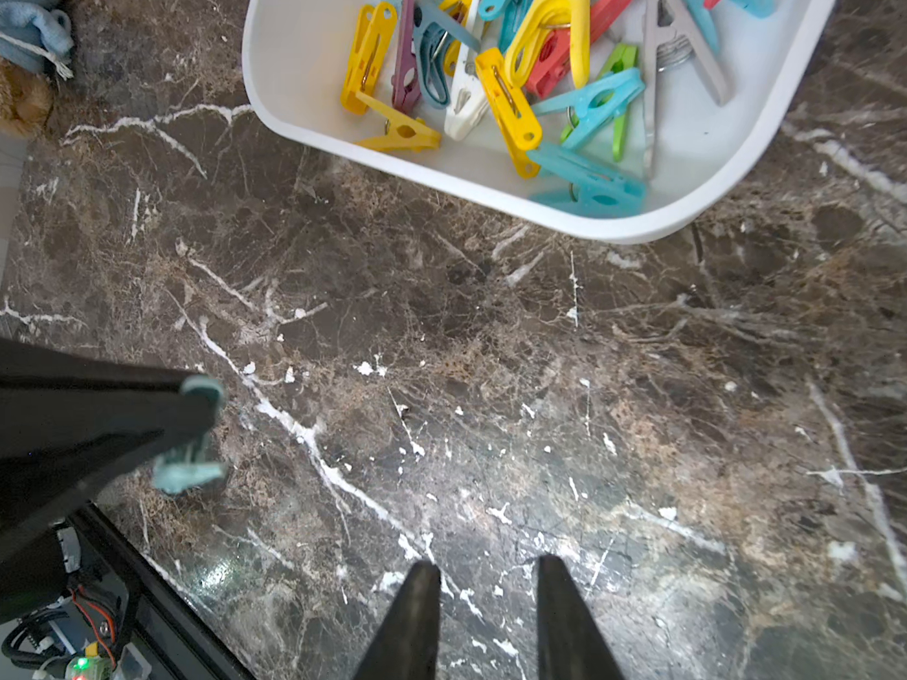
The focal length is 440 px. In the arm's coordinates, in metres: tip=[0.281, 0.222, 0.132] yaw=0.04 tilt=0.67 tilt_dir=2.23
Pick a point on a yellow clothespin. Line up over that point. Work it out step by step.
Yellow clothespin: at (377, 18)
Spot straight below the gripper: (595, 468)
Offset right in the image ~ -0.112 m
Offset up in the image ~ 0.224 m
Image right, in the arm's axes = (cos(yaw), sin(yaw)) = (cos(0.04), sin(0.04)) = (0.999, 0.040)
Image up, in the arm's axes = (-sin(yaw), cos(yaw)) = (-0.040, 0.999)
Move = offset right * image right + offset up * image up = -0.112 * (0.999, 0.040) + 0.224 * (-0.040, 0.999) = (-0.121, 0.219) m
New position = tip + move = (0.281, 0.222) + (-0.121, 0.219) = (0.160, 0.441) m
Distance to move = sqrt((-0.121)**2 + 0.219**2) = 0.250 m
Lined up before the move (within 0.02 m)? 0.250 >= 0.02, so no
